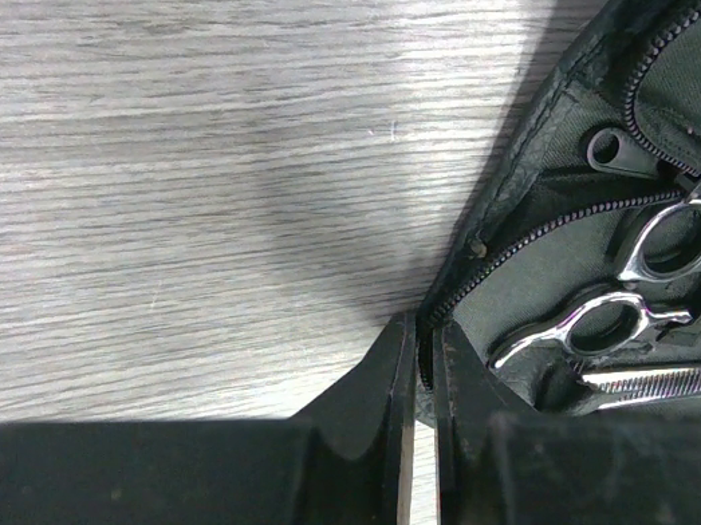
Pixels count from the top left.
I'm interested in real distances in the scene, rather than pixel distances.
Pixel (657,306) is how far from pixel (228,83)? 12cm
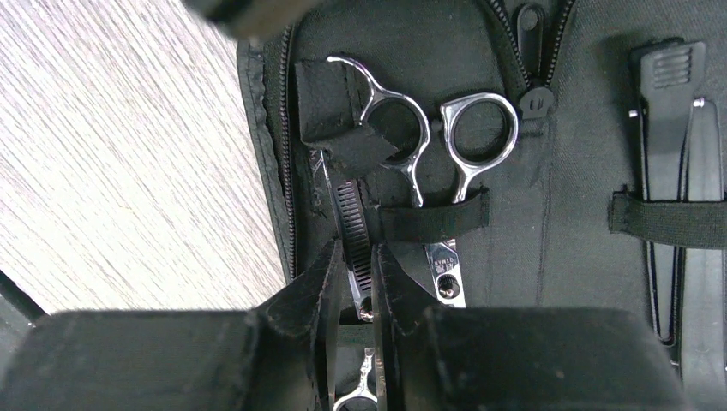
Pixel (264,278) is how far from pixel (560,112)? 13cm
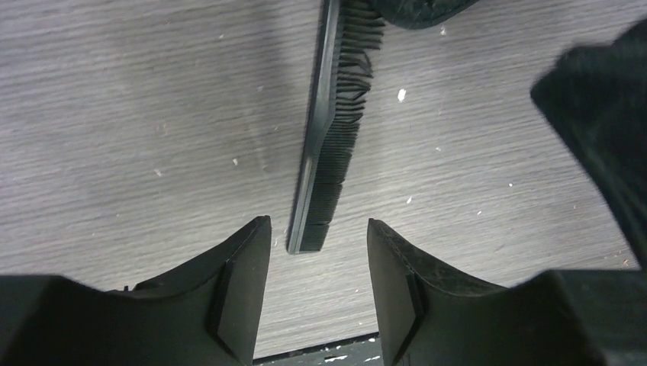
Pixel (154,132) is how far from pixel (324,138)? 7cm
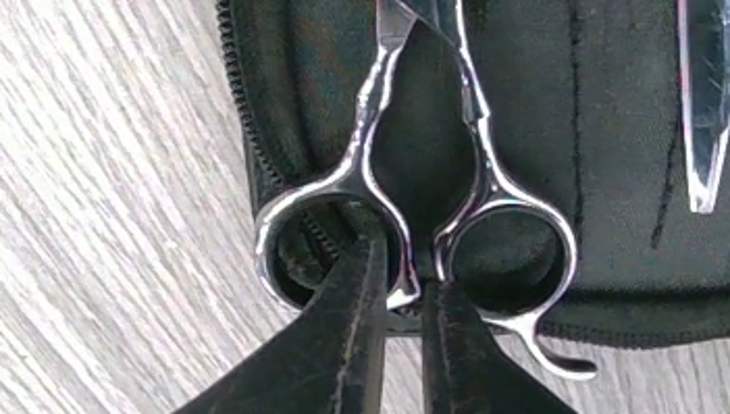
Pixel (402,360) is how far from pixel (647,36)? 8cm
